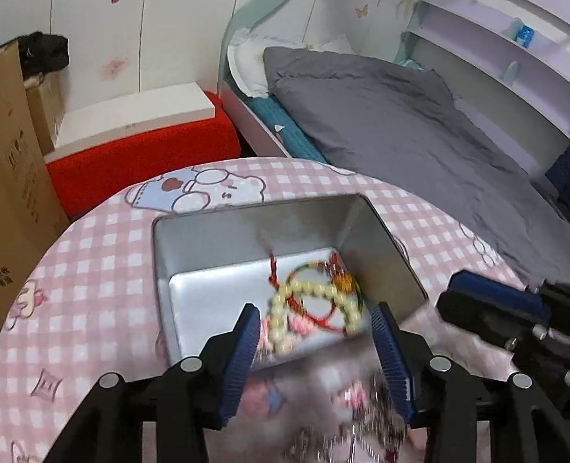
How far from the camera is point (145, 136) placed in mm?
895

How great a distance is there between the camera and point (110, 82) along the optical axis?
93.5cm

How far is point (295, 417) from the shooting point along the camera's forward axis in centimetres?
15.4

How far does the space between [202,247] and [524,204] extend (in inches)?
41.87

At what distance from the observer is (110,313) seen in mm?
174

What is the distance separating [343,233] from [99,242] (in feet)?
0.671

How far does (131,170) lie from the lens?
934mm

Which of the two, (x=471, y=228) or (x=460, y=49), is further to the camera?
(x=460, y=49)

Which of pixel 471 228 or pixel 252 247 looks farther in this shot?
pixel 471 228

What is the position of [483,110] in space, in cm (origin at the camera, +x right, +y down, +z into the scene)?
(107.6, -68.6, 122.3)

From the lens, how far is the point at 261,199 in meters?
0.267

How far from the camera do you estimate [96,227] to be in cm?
21.7

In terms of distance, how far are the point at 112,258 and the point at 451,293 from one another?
0.758ft

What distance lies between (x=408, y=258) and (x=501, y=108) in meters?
1.495

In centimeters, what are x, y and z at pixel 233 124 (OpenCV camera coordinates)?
(-23.1, -46.3, 118.6)

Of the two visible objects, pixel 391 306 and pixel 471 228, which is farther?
pixel 471 228

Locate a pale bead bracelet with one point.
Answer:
(309,303)

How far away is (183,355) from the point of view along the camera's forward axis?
0.548 feet
